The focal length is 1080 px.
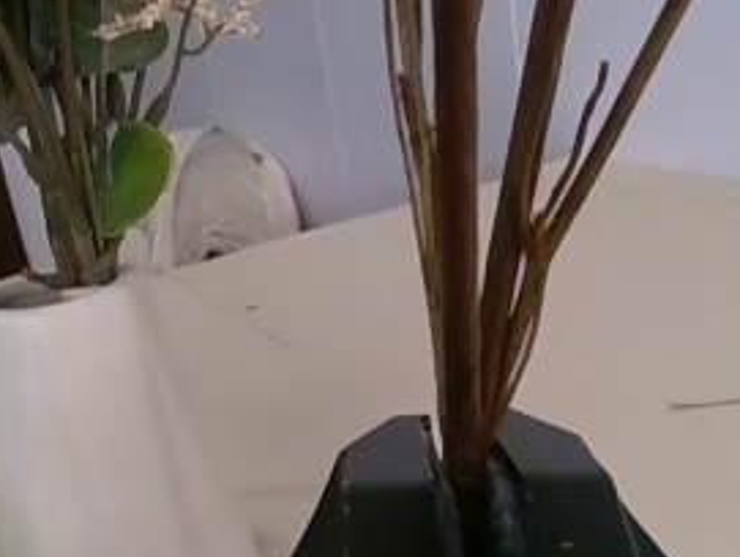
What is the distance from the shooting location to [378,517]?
73 mm

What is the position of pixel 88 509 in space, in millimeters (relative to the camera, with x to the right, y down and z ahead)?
(-60, 49, 224)

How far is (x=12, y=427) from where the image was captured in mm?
223

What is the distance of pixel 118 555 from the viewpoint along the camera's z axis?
8.89 inches

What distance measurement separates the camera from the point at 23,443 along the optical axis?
0.223 m

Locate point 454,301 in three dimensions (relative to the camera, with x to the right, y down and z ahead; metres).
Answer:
(0.007, 0.002, 0.085)

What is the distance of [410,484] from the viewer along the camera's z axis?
76 millimetres

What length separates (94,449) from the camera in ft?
0.734

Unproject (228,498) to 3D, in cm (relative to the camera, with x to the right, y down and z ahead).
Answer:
(-3.4, 5.2, 25.0)

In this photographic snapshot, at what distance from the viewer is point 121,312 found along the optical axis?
0.229 m

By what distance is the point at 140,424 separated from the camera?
22.9 cm

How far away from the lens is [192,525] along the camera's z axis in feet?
0.772
